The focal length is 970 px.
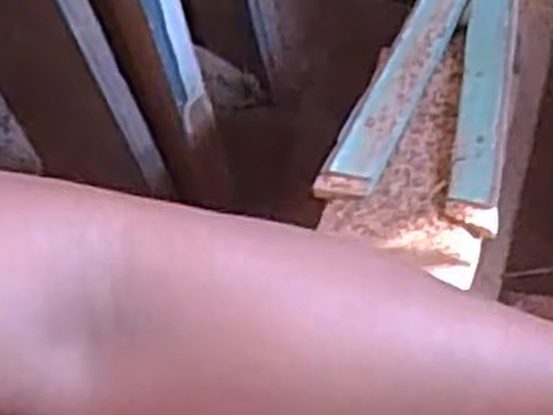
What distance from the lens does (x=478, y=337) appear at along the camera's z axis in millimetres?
316

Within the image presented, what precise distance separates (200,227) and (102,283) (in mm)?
35

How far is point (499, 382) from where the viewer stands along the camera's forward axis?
0.316m

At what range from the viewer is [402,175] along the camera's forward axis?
82.5cm

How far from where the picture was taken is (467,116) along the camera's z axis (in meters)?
0.836

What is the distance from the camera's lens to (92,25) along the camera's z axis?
1.012 meters

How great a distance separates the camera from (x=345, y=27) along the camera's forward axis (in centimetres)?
160.4

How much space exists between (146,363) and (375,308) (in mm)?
72

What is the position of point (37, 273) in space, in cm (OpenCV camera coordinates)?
(-6.3, 1.8, 27.6)

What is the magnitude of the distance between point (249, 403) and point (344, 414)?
0.030 m

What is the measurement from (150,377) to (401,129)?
57.0cm

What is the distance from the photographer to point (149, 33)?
3.380 ft

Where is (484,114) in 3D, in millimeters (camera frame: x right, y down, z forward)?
(179, -80, 825)

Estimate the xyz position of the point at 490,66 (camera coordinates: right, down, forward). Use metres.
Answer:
(0.190, -0.126, 0.856)

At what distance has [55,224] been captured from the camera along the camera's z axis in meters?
0.285

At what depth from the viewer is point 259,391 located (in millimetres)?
305
